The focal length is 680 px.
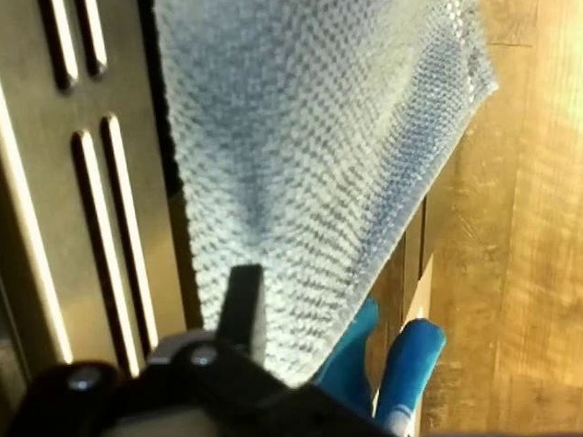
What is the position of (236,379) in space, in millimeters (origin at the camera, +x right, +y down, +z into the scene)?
(-9, 26, 108)

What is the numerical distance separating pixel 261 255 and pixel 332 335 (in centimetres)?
4.9

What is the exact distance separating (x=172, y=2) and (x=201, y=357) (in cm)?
8.7

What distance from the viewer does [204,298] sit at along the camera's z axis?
0.199 m

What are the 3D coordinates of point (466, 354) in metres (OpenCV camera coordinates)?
(0.310, 0.241, 1.180)

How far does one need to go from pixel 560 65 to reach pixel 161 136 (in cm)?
80.0

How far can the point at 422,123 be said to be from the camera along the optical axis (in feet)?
1.074

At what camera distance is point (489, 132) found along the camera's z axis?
98.5 centimetres

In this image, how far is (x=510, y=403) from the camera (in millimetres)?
1188

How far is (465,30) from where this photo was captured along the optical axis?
1.288ft

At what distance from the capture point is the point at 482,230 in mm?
1058

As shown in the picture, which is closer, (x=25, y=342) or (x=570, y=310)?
(x=25, y=342)

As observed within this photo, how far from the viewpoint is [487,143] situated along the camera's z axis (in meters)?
0.993

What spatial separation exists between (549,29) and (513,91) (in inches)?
3.81

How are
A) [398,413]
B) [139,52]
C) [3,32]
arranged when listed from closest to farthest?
[3,32], [139,52], [398,413]

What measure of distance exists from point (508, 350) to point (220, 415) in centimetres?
112.5

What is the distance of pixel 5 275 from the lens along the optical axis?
0.190m

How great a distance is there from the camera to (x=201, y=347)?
0.116 meters

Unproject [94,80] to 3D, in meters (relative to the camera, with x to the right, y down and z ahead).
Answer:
(-0.058, -0.041, 0.205)

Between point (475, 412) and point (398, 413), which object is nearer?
point (398, 413)

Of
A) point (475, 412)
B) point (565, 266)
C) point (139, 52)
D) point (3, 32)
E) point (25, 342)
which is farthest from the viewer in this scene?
point (475, 412)

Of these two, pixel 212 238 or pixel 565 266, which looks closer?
pixel 212 238

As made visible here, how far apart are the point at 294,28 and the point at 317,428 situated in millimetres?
112
